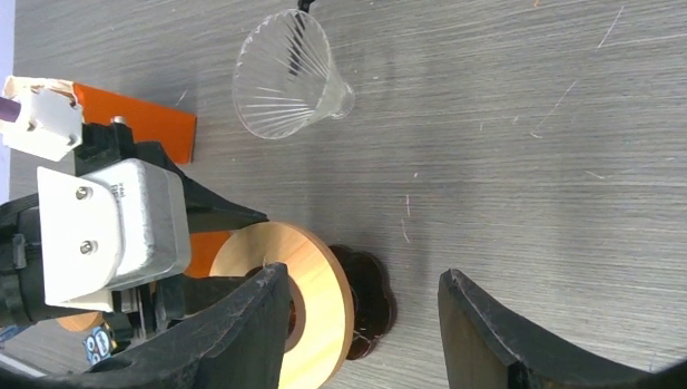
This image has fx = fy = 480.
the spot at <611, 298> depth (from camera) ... 0.296m
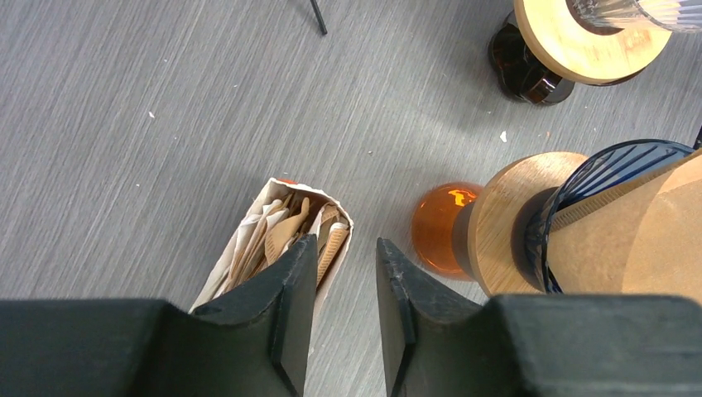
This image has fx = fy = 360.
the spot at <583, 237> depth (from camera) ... 0.140m
